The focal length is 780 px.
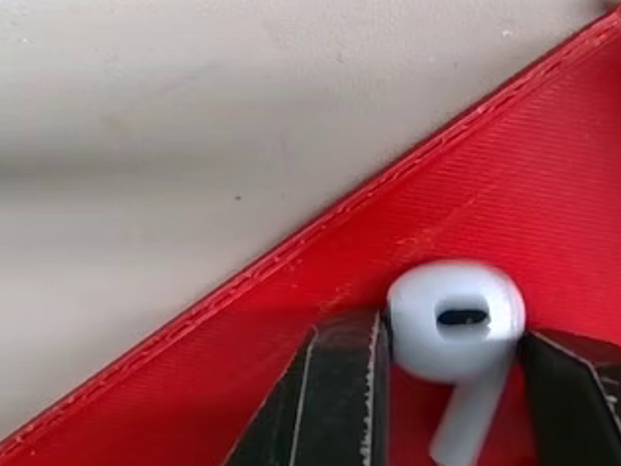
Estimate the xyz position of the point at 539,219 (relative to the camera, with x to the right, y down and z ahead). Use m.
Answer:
(0.028, -0.002, 0.094)

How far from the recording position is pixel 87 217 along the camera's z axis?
0.323ft

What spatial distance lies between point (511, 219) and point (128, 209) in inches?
1.84

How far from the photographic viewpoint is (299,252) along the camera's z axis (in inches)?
3.85

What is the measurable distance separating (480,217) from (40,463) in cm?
6.4

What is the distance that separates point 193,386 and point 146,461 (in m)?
0.012

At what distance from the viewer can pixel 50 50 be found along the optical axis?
9.5 centimetres

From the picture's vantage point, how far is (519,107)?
0.299ft

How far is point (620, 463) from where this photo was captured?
0.065 meters

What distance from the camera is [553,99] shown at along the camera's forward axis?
90mm

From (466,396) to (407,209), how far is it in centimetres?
2.5

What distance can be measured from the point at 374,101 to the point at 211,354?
3.7cm

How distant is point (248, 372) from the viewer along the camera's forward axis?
0.099 m

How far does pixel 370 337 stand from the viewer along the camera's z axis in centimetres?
8.6

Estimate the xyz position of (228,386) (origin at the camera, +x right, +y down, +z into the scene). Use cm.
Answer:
(-1.0, 1.9, 9.9)

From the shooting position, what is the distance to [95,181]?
0.321 ft

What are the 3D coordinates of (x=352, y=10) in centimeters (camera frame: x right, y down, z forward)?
(0.5, -2.6, 9.3)

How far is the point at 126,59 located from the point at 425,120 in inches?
1.40
